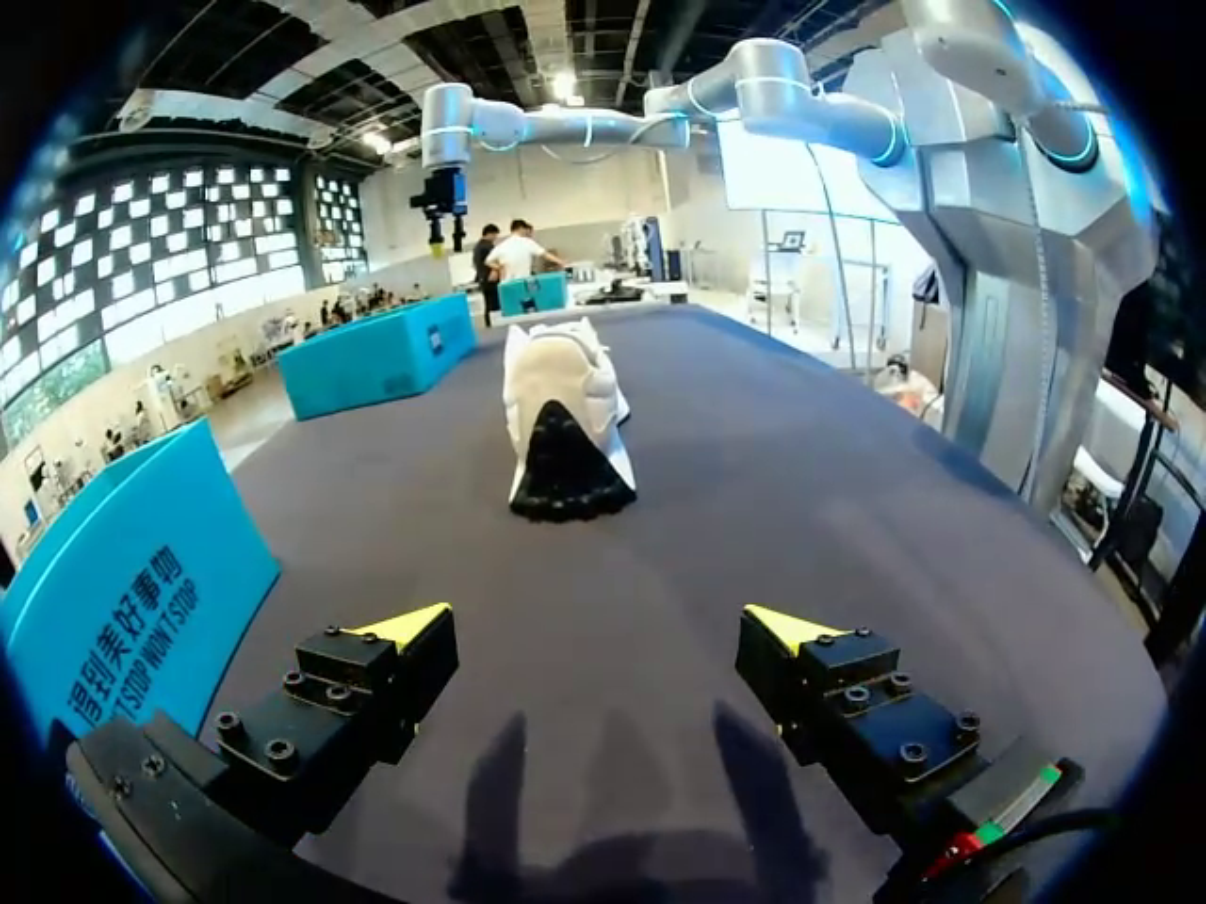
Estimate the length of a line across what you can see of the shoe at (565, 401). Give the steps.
True size: about 13.2 cm
Endpoints: (559, 324), (574, 518)
Size in the image = sqrt((574 - 559)^2 + (518 - 324)^2) = 195 px
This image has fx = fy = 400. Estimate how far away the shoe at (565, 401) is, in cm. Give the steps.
Distance from the camera = focal length * true size / size in the image = 400 * 13.2 / 195 = 27.1 cm
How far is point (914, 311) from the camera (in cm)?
224.7
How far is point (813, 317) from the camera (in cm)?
355.6
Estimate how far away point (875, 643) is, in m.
0.066
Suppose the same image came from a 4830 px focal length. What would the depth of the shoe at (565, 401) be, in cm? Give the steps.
Distance from the camera = focal length * true size / size in the image = 4830 * 13.2 / 195 = 327.0 cm
